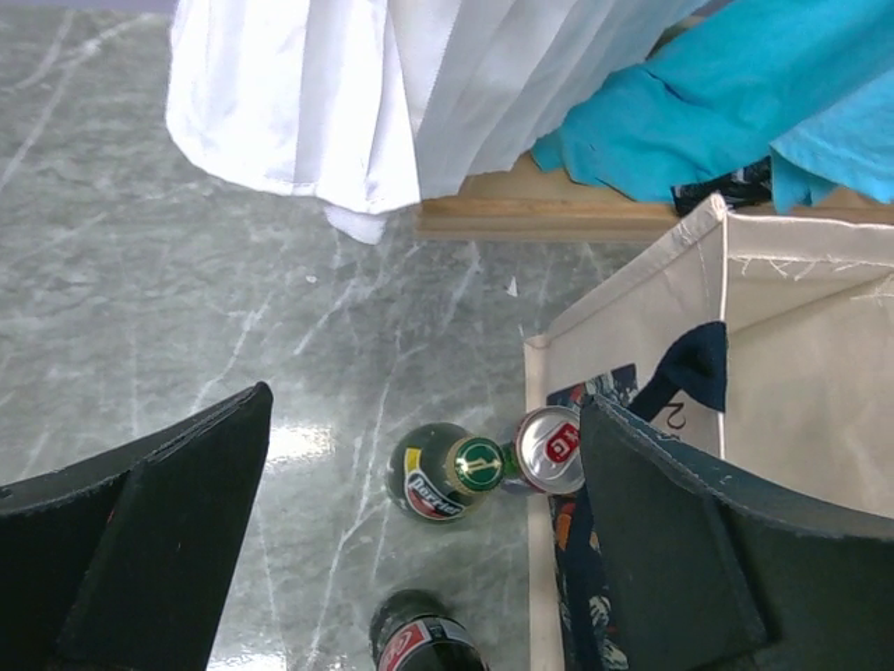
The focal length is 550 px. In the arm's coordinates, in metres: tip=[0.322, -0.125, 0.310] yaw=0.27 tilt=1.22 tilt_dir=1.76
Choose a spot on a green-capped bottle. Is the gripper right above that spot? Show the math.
Green-capped bottle: pixel (444, 469)
Spot straight below the gripper: (360, 483)
Error right in the image ≈ 0.033 m
Error up in the image ≈ -0.004 m
Image right, in the arm's axes = (cos(yaw), sin(yaw)) = (cos(0.27), sin(0.27)) = (0.964, 0.267)
Image up, in the arm's axes = (-sin(yaw), cos(yaw)) = (-0.267, 0.964)
Move = error right · image right + error up · image up = 0.033 · (0.964, 0.267) + (-0.004) · (-0.267, 0.964) = (0.033, 0.005) m
Target = tip + move = (0.322, -0.125) + (0.033, 0.005) = (0.355, -0.120) m
Distance to move = √(0.033² + 0.005²) = 0.033 m
Lined up (within 0.02 m)? 0.033 ≥ 0.02, so no
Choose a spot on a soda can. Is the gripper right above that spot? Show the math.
Soda can: pixel (545, 464)
Spot straight below the gripper: (360, 483)
Error right in the image ≈ 0.100 m
Error up in the image ≈ 0.004 m
Image right, in the arm's axes = (cos(yaw), sin(yaw)) = (cos(0.27), sin(0.27)) = (0.964, 0.267)
Image up, in the arm's axes = (-sin(yaw), cos(yaw)) = (-0.267, 0.964)
Move = error right · image right + error up · image up = 0.100 · (0.964, 0.267) + 0.004 · (-0.267, 0.964) = (0.095, 0.031) m
Target = tip + move = (0.322, -0.125) + (0.095, 0.031) = (0.417, -0.094) m
Distance to move = √(0.095² + 0.031²) = 0.100 m
Lined up (within 0.02 m)? 0.100 ≥ 0.02, so no
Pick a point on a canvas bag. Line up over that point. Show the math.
Canvas bag: pixel (799, 290)
Spot straight below the gripper: (360, 483)
Error right in the image ≈ 0.230 m
Error up in the image ≈ 0.097 m
Image right, in the arm's axes = (cos(yaw), sin(yaw)) = (cos(0.27), sin(0.27)) = (0.964, 0.267)
Image up, in the arm's axes = (-sin(yaw), cos(yaw)) = (-0.267, 0.964)
Move = error right · image right + error up · image up = 0.230 · (0.964, 0.267) + 0.097 · (-0.267, 0.964) = (0.196, 0.155) m
Target = tip + move = (0.322, -0.125) + (0.196, 0.155) = (0.518, 0.030) m
Distance to move = √(0.196² + 0.155²) = 0.250 m
Lined up already (within 0.02 m)? 0.250 ≥ 0.02, so no
